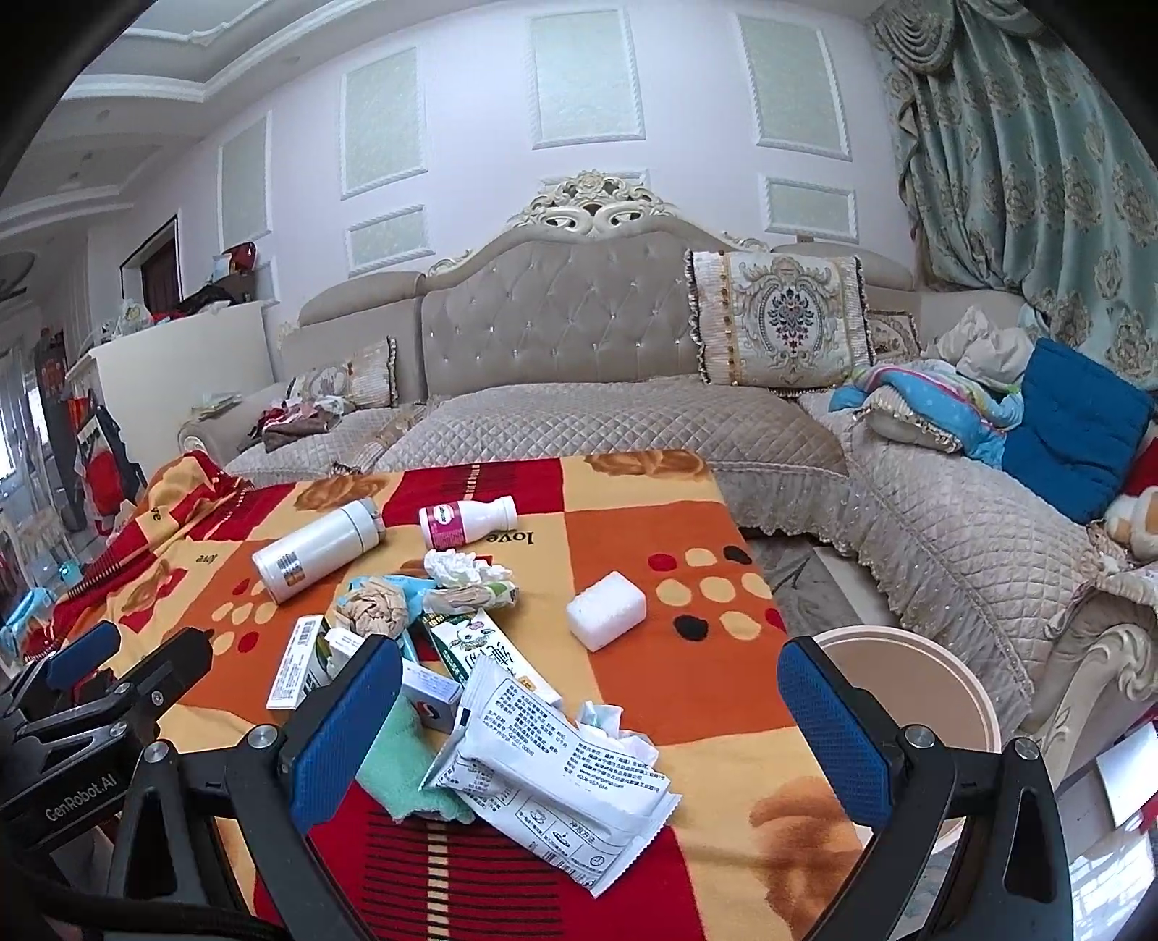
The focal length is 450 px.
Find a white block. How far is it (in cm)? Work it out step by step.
Pixel: (613, 606)
Edges: (573, 633), (637, 588)
Apparent size = sqrt((637 - 573)^2 + (633 - 588)^2) = 78 px
True size ≈ 6.2 cm
Distance = focal length * true size / apparent size = 450 * 6.2 / 78 = 35.8 cm
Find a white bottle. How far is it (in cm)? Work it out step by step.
Pixel: (448, 524)
Edges: (422, 530), (517, 514)
Apparent size = sqrt((517 - 422)^2 + (530 - 514)^2) = 96 px
True size ≈ 10.8 cm
Distance = focal length * true size / apparent size = 450 * 10.8 / 96 = 50.6 cm
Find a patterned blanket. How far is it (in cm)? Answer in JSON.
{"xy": [758, 847], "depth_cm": 18.3}
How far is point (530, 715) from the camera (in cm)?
21.9
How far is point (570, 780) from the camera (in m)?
0.194
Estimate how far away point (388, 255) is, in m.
1.703
